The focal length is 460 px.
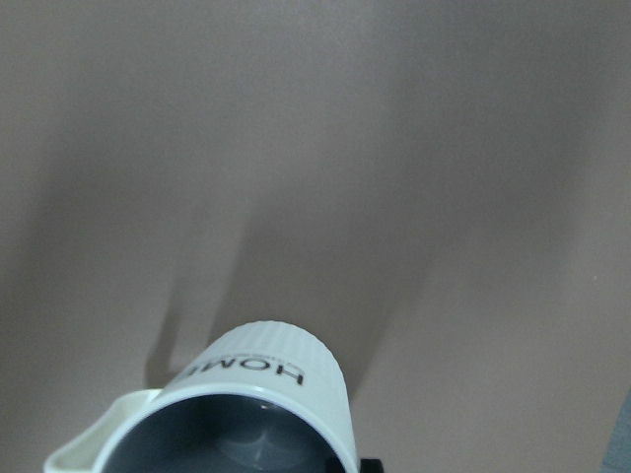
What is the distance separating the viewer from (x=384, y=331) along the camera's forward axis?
22.8 centimetres

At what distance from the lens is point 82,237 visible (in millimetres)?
225

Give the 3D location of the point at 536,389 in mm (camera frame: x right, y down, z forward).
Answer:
(111, 78, 229)

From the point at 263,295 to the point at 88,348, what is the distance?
0.092 metres

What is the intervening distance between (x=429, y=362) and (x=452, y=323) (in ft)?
0.074

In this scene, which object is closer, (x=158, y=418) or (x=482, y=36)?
(x=158, y=418)

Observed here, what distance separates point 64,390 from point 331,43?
0.714 feet

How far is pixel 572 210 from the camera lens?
22.6 centimetres

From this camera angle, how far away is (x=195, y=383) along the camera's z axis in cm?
14.7

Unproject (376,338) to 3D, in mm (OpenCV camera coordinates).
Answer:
(30, 52, 228)

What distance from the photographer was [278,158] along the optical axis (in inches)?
8.83

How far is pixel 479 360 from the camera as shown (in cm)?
22.9

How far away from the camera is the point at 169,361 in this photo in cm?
22.8

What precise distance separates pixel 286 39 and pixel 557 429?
237mm

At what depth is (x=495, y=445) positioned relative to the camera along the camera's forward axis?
23.1 cm

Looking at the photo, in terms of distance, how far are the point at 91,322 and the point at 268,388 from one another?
0.410 ft

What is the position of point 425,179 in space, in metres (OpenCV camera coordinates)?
(0.054, -0.027, 0.225)

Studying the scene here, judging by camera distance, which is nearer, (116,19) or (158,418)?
(158,418)

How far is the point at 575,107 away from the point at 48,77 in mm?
258

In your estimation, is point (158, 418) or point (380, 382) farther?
point (380, 382)

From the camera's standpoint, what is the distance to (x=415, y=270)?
8.93 inches
